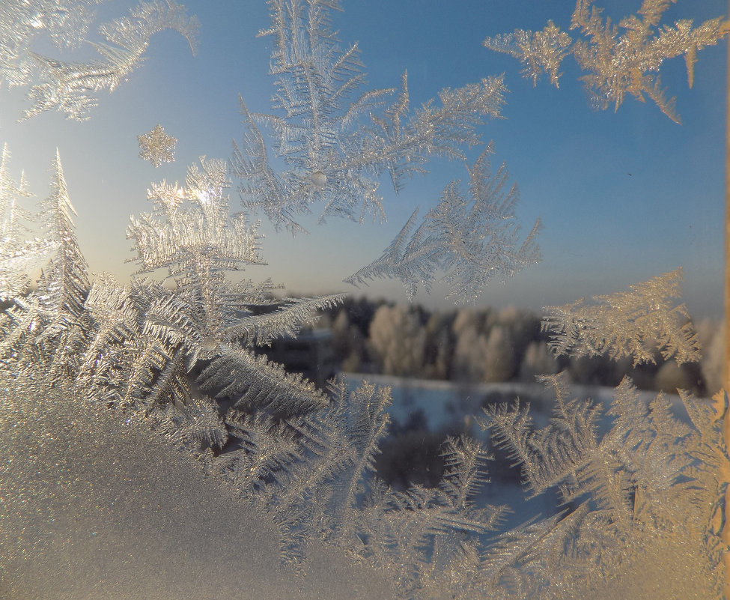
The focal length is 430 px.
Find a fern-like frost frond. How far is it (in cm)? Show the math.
Pixel: (626, 324)
Edges: (543, 330), (689, 320)
Span in pixels = √((689 − 543)² + (330 − 320)²) = 146 px
True span ≈ 3.1 cm
Distance from the camera = focal length × true span ÷ span in pixels = 430 × 3.1 ÷ 146 = 9.1 cm
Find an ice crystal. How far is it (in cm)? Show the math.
Pixel: (460, 239)
Edges: (350, 282), (517, 198)
Span in pixels = √((517 − 350)² + (282 − 198)²) = 187 px
True span ≈ 4.0 cm
Distance from the camera = focal length × true span ÷ span in pixels = 430 × 4.0 ÷ 187 = 9.2 cm
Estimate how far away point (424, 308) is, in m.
0.093
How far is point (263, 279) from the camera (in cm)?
9.4
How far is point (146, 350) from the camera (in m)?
0.093
